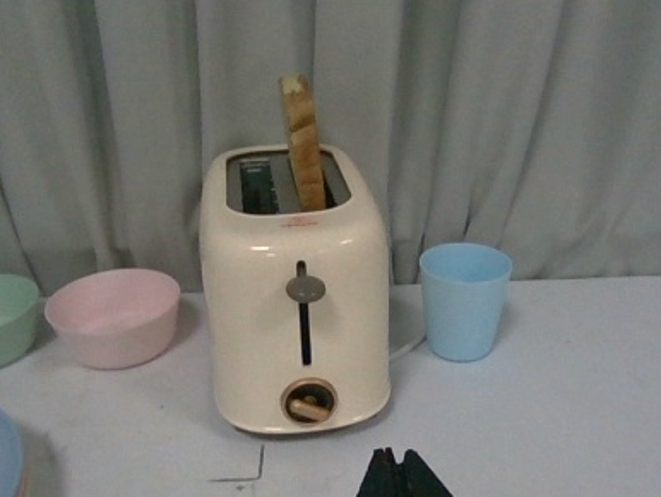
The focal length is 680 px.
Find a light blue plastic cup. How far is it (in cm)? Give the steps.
Location: (470, 314)
Endpoints: (465, 244), (465, 360)
Size in pixels = 360 - 244 = 116 px
Physical size ≈ 10.3 cm
Depth = focal length × physical size / size in pixels = 680 × 10.3 / 116 = 60.4 cm
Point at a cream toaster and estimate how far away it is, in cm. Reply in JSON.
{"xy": [295, 276], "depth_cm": 43.2}
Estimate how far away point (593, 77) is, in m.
0.591
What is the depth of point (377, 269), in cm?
45.5
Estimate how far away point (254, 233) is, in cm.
43.8
